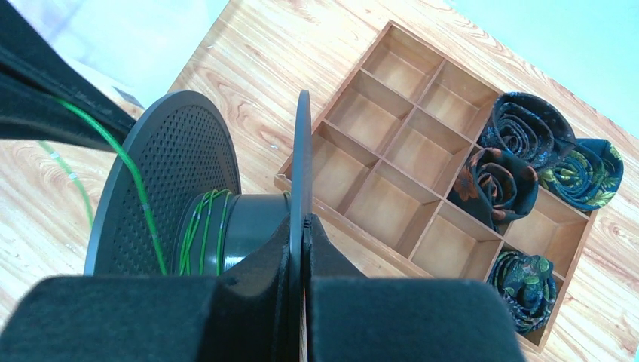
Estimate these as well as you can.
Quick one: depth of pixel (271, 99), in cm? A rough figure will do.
about 43 cm
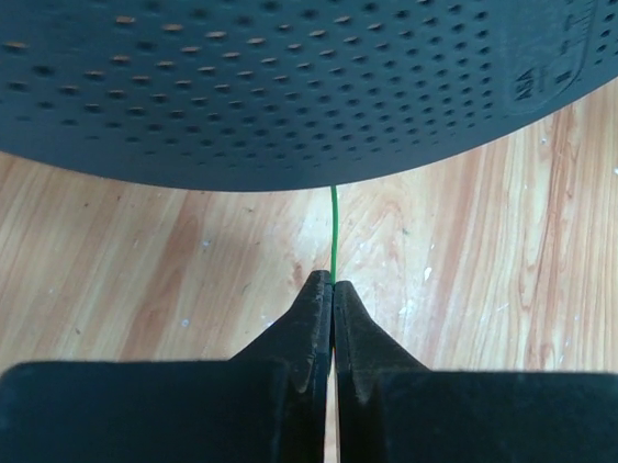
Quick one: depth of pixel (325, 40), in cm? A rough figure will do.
about 7 cm
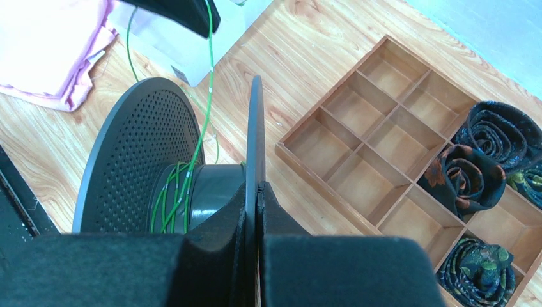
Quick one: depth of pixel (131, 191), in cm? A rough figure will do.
about 14 cm
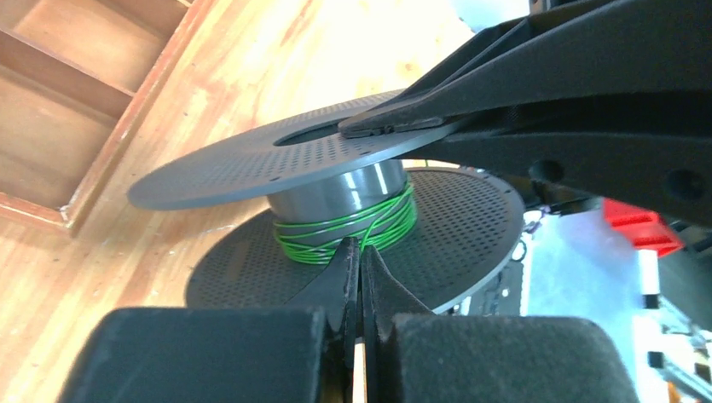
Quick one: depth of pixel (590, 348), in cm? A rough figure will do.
about 3 cm
